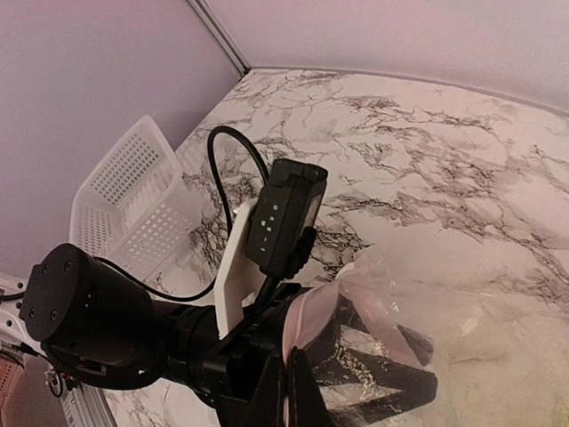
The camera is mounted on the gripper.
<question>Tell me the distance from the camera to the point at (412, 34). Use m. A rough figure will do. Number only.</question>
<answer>0.38</answer>
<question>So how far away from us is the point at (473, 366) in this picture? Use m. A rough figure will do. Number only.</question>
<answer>0.20</answer>
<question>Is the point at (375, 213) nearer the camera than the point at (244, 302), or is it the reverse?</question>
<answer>point at (244, 302)</answer>
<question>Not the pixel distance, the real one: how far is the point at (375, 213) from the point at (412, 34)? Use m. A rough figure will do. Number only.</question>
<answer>0.28</answer>
